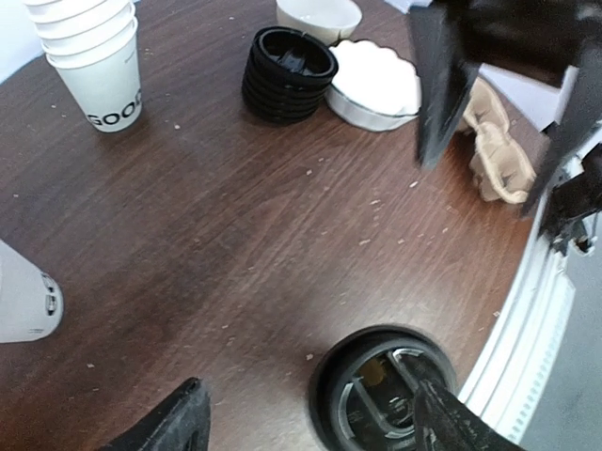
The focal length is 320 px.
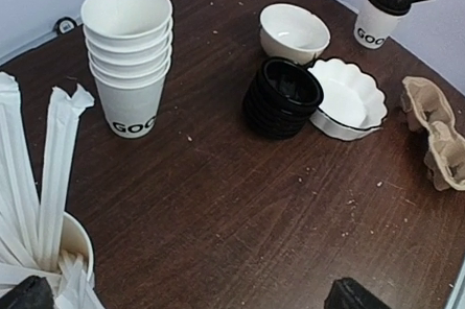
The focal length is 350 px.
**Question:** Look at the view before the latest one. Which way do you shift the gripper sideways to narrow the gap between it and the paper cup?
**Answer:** left

